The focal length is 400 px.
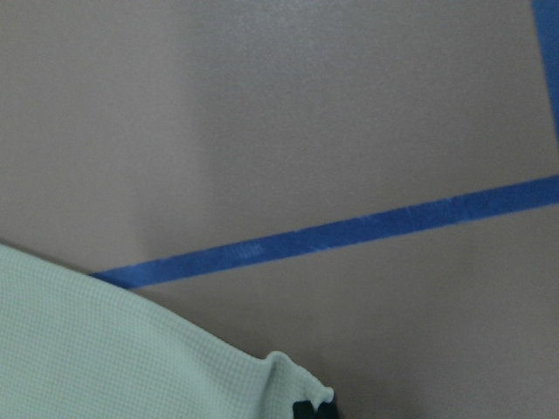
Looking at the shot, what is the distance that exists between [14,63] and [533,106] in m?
0.204

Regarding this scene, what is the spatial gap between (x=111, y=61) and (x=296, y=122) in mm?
79

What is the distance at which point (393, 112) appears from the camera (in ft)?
0.488

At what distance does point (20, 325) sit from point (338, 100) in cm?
16.8

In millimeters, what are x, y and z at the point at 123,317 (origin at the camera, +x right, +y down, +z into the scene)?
(-66, 46, 169)

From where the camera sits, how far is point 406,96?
0.484ft

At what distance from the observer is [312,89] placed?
152 mm

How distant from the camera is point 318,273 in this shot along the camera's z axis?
0.522 ft

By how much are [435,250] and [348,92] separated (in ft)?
0.220

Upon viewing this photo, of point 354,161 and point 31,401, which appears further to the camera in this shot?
point 31,401

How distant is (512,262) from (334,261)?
0.064 meters

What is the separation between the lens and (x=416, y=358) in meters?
0.157

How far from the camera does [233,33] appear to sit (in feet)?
0.507

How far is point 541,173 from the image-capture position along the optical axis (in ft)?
0.471

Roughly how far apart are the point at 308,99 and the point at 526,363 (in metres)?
0.129

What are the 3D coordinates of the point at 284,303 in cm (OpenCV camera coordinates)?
(0.1, 3.8, 16.2)

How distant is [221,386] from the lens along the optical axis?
0.517ft

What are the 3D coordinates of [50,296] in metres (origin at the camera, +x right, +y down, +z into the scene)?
(-0.099, 0.038, 0.174)

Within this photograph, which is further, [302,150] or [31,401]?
[31,401]

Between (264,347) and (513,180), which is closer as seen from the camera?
(513,180)

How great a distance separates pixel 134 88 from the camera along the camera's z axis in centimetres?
16.3
